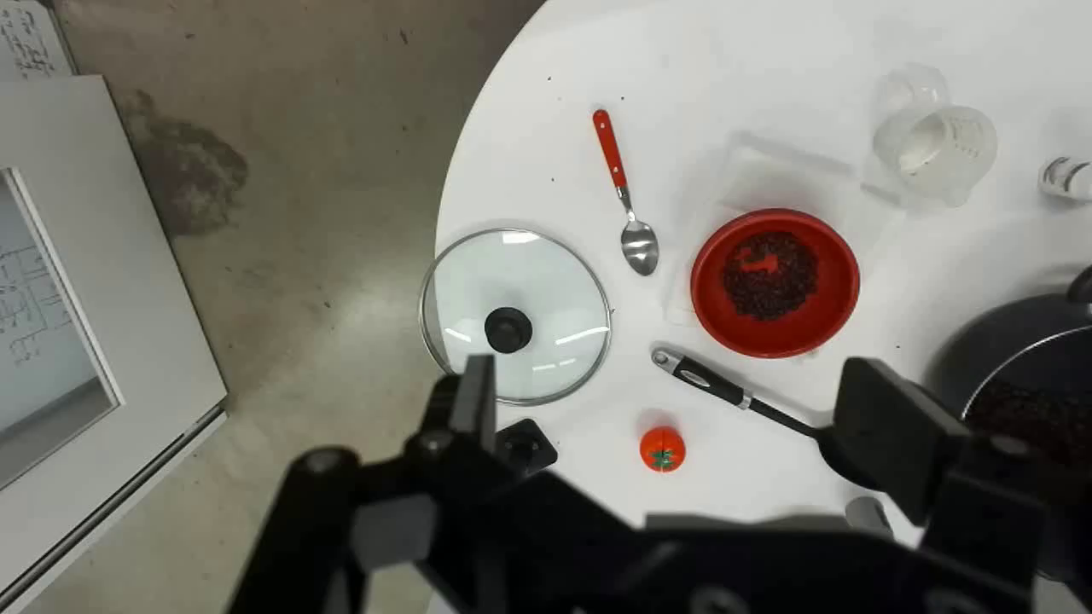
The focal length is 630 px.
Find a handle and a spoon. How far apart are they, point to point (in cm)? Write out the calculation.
Handle: pixel (601, 118), depth ≈ 67.9 cm
Spoon: pixel (638, 237), depth ≈ 73.0 cm
Offset in the image plane ≈ 13.3 cm
Depth offset = 73.0 - 67.9 = 5.1 cm
Total distance = sqrt(offset in the image plane^2 + depth offset^2) = sqrt(13.3^2 + 5.1^2) = 14.2 cm
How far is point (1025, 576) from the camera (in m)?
0.082
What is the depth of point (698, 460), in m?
0.844
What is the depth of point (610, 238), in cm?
73.7
